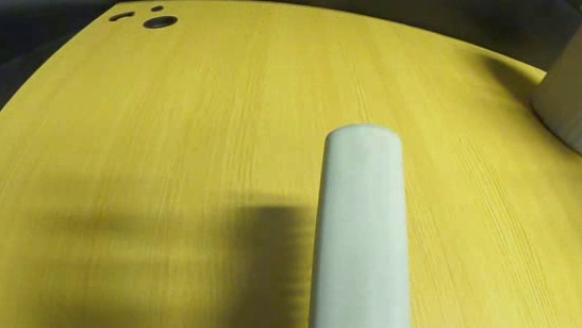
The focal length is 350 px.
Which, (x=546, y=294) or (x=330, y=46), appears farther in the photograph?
(x=330, y=46)

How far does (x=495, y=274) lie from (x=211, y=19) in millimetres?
547

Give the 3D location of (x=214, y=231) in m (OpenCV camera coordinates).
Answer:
(-0.055, 0.051, 0.229)

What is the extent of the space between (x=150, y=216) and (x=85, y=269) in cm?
6.5

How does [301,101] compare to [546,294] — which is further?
[301,101]

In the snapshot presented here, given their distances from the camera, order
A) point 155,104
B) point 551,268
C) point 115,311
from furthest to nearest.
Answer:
point 155,104 > point 551,268 > point 115,311

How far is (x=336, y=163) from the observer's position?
141 mm

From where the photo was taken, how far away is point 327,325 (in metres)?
0.099

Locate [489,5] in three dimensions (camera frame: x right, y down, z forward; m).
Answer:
(0.358, -0.376, 0.520)

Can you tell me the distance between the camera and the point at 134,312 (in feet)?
0.583

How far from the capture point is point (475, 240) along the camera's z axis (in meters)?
0.254

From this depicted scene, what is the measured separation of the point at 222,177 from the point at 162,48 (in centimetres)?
27.0

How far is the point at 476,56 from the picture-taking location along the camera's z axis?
585mm

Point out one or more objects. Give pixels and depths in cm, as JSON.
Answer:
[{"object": "broom", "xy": [361, 256], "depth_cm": 11.2}]

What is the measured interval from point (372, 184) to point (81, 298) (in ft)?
0.652

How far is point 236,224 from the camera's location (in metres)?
0.237

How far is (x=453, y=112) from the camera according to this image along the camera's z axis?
0.400m

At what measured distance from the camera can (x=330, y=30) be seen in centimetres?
52.0
